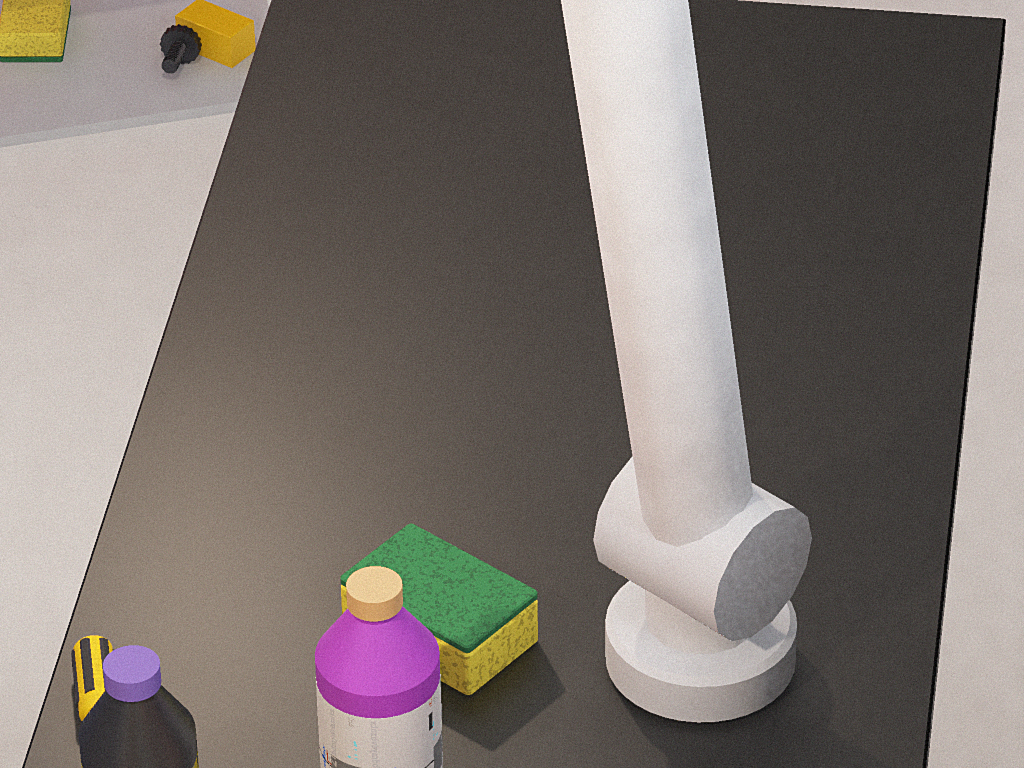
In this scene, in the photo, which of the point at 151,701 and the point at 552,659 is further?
the point at 552,659

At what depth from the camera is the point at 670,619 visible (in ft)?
8.694

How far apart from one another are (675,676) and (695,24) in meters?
0.701

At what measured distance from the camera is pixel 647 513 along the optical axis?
260.8 centimetres

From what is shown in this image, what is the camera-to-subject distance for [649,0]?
2.324 metres

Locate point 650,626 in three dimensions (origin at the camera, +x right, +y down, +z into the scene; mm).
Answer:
(79, 138, 2670)

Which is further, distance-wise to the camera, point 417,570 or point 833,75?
point 833,75

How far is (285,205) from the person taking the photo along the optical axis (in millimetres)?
3057

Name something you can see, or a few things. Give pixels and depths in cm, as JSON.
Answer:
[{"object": "sponge", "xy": [458, 605], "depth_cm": 268.8}]

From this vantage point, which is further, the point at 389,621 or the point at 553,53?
the point at 553,53

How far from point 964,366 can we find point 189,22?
1.641 metres

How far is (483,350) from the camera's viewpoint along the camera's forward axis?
9.628 feet

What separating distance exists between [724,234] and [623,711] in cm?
45.8

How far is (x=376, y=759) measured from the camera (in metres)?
2.547

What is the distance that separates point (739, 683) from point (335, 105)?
2.162ft

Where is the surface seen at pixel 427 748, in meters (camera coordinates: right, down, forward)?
(-0.046, 0.198, 2.559)

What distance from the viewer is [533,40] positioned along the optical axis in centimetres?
320.1

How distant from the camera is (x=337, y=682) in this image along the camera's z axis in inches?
99.35
